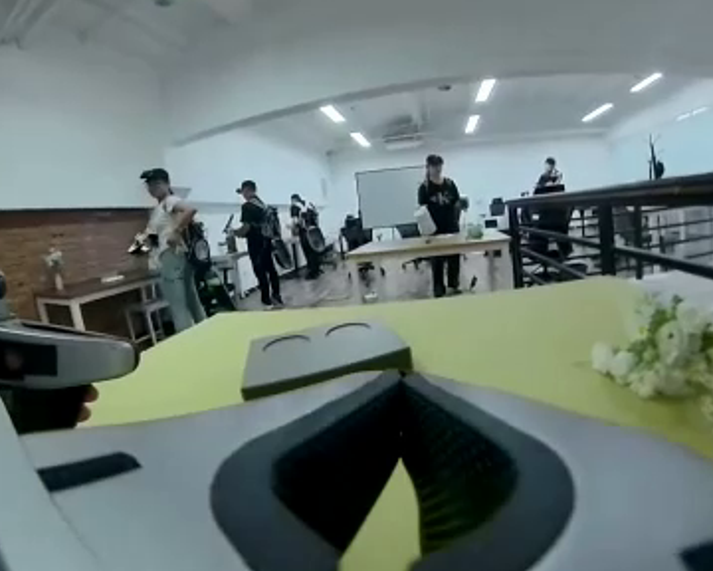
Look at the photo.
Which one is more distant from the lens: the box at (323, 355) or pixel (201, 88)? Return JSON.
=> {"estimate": "pixel (201, 88)"}
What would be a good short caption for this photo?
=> Gripper view of a busy workroom
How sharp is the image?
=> Soft and slightly blurry
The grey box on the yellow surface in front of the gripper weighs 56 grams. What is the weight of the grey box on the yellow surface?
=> The grey box weighs 56 grams.
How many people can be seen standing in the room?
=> There are five people in view.
